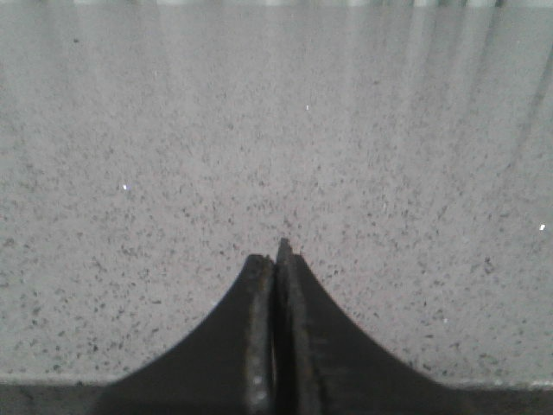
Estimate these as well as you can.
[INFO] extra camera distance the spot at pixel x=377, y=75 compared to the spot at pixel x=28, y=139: 0.11 m.
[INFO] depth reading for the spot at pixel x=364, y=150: 0.29 m.
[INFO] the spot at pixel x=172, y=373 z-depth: 0.06 m.
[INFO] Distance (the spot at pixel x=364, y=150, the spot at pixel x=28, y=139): 0.24 m.
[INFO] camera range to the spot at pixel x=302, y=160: 0.28 m.
